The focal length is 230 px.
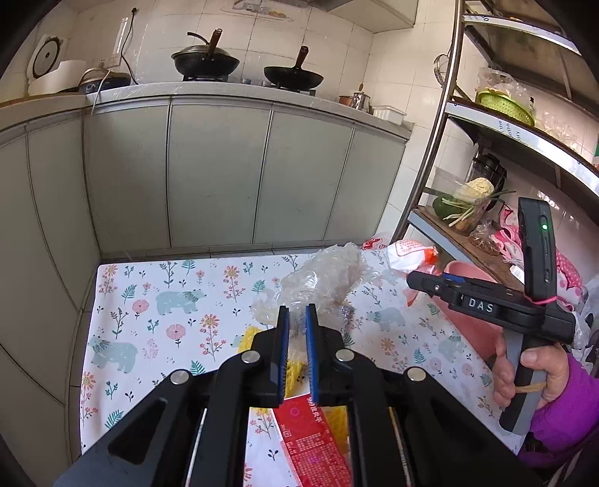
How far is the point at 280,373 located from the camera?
0.07m

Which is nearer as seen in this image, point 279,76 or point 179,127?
point 179,127

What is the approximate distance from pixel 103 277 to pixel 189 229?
75.1cm

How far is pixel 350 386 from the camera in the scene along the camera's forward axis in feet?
0.23

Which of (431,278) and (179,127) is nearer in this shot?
(431,278)

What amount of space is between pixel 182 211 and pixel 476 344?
1031mm

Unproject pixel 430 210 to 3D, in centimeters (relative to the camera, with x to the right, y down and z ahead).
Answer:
(42.0, -14.1, 63.8)

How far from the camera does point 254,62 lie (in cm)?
99.8

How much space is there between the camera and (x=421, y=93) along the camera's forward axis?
902mm

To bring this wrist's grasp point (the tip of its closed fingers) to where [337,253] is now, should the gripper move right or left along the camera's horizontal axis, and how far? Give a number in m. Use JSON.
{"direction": "right", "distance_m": 0.028}

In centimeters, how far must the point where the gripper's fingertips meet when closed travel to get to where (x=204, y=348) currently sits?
14.1

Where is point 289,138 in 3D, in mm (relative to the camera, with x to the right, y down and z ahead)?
(-35, -477, 862)

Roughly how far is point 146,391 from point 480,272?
0.63 meters

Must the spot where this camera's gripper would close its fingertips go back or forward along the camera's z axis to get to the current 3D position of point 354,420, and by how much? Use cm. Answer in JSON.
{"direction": "back", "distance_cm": 7.9}

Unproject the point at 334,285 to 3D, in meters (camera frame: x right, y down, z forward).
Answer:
(0.023, 0.020, 0.149)

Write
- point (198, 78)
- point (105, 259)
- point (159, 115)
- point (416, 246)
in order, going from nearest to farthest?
point (416, 246) < point (159, 115) < point (198, 78) < point (105, 259)

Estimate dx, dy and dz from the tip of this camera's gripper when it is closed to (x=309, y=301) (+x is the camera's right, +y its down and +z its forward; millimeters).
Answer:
(7, -5, 13)

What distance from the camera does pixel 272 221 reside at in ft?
3.55

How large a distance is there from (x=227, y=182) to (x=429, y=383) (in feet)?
3.11

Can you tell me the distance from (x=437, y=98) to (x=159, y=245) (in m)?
1.55

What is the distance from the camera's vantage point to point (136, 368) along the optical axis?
0.17 metres

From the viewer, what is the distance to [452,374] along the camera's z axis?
0.23 meters

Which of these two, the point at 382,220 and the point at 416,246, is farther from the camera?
the point at 382,220

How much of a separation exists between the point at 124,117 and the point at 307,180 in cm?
83.3

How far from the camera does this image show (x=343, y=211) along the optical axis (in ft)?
3.96

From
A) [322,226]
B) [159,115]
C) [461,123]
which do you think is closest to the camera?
[461,123]

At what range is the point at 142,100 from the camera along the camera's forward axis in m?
0.54
